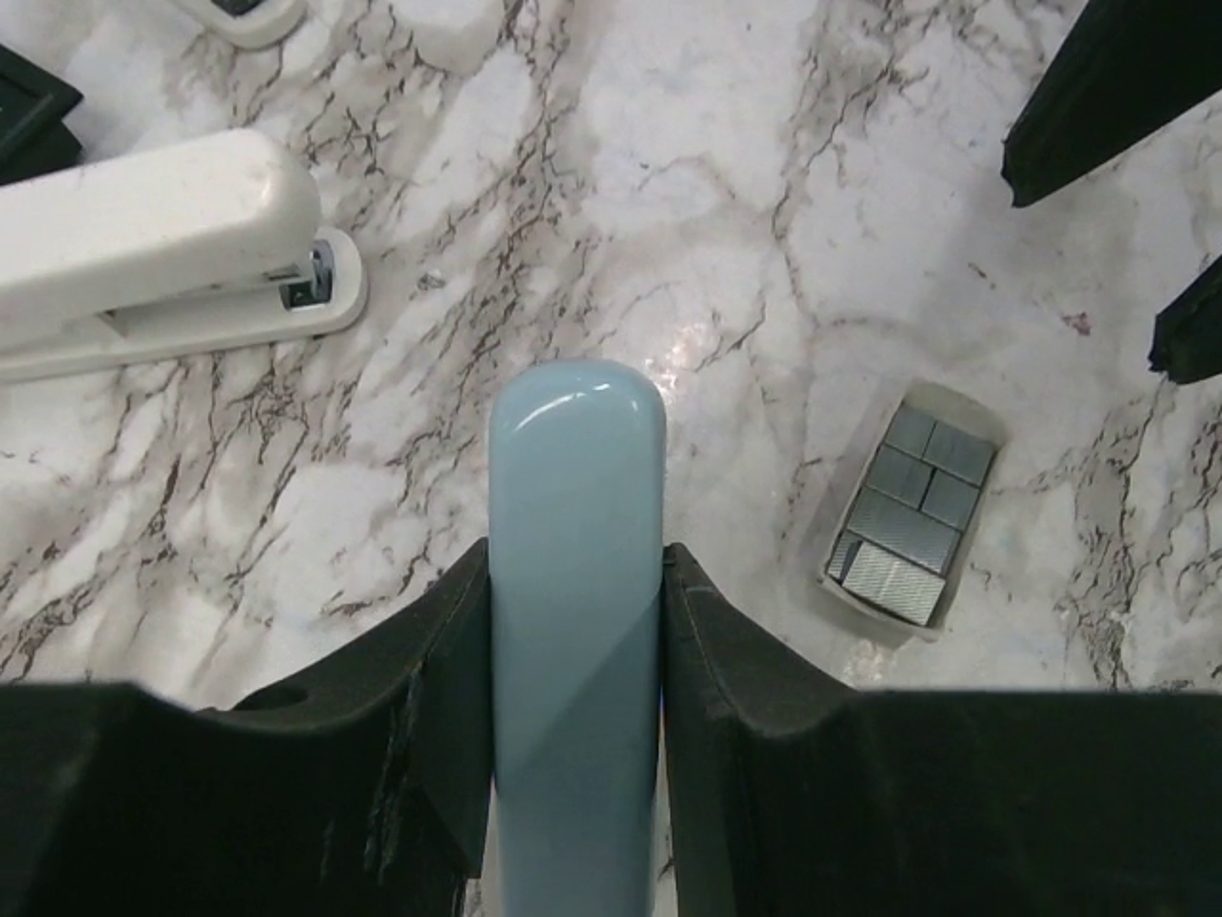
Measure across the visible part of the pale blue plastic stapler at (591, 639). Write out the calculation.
Real span ≈ 2.6 cm
Edges: (491, 639), (657, 639)
Span in pixels = 657 - 491 = 166 px
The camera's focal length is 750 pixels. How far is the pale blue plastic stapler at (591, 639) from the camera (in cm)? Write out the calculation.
Depth = focal length × real span / span in pixels = 750 × 2.6 / 166 = 11.7 cm
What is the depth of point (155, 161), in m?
0.163
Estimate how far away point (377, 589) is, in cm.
18.4
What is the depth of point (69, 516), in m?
0.188
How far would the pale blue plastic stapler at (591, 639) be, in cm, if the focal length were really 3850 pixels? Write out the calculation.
Depth = focal length × real span / span in pixels = 3850 × 2.6 / 166 = 60.3 cm
